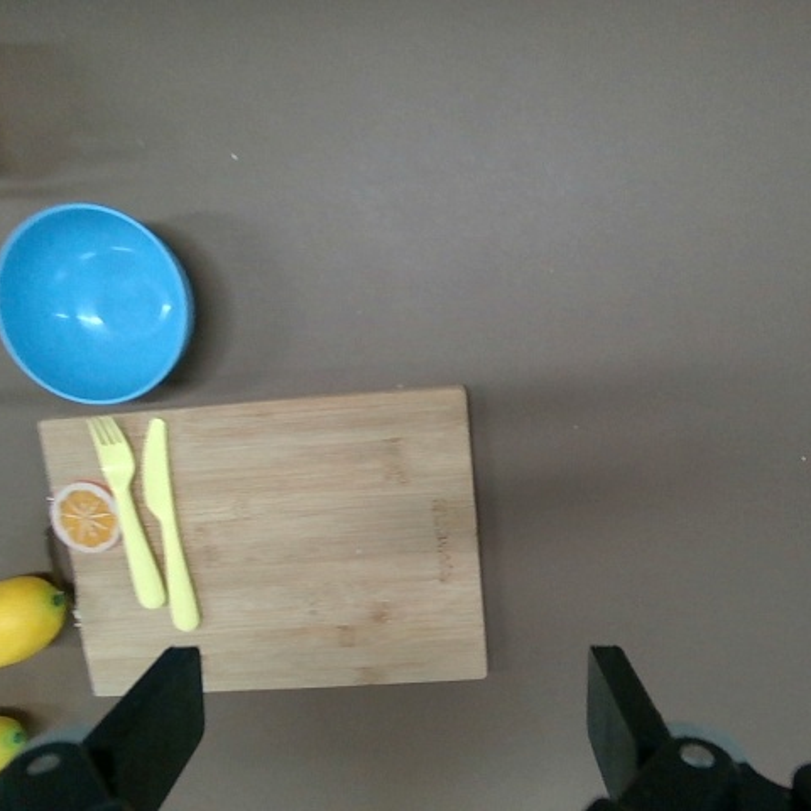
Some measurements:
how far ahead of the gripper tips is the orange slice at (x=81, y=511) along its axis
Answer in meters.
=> 0.341 m
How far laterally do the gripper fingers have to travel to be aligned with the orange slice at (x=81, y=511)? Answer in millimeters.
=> 269 mm to the left
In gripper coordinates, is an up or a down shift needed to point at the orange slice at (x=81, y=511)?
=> down
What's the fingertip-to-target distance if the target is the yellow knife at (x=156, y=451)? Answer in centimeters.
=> 39.3 cm
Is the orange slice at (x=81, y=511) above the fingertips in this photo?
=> yes
